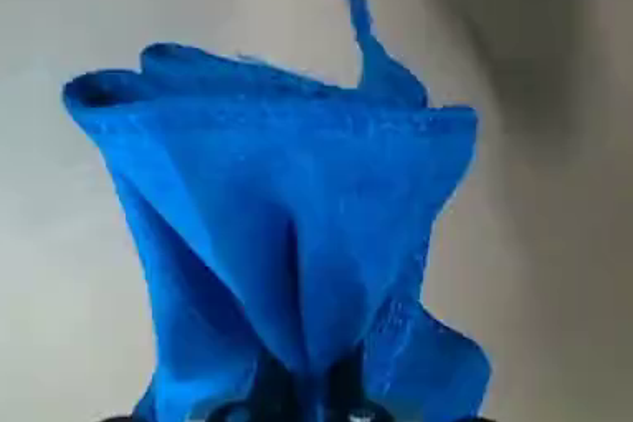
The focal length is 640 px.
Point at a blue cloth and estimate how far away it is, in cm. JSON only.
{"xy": [281, 196], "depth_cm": 12.9}
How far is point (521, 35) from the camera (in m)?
0.283
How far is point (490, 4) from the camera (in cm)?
27.7
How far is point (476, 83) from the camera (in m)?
0.292
